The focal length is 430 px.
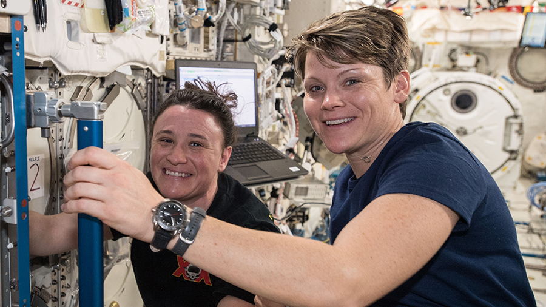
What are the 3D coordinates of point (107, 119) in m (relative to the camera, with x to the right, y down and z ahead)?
(-0.73, -0.15, 1.91)

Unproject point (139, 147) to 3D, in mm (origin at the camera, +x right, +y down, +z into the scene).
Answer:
(-680, -33, 2201)

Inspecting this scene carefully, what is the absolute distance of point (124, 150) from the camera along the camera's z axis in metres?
2.04

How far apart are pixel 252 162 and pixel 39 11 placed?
1.31 metres

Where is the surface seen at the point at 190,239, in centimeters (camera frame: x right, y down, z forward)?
(-15, 16, 80)

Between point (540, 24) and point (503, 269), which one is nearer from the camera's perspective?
point (503, 269)

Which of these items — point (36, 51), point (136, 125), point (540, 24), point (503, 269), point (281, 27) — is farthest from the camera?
point (540, 24)

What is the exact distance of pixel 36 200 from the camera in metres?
1.56

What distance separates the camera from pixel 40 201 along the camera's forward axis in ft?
5.19

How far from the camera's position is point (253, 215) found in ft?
4.69

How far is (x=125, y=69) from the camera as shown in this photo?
1954mm

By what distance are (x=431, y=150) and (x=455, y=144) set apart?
93 millimetres

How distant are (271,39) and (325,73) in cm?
197

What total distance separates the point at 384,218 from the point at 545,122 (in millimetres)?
7842

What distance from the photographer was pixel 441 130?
1.10 m

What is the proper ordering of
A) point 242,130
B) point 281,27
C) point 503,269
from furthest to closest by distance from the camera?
point 281,27 → point 242,130 → point 503,269

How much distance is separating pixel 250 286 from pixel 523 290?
0.77 m

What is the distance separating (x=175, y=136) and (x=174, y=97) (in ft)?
0.58

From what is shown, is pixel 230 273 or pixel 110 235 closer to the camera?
pixel 230 273

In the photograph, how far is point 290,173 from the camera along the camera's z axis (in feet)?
7.84

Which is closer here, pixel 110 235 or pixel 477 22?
pixel 110 235

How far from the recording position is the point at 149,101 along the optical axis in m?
2.23

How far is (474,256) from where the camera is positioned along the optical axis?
106 cm
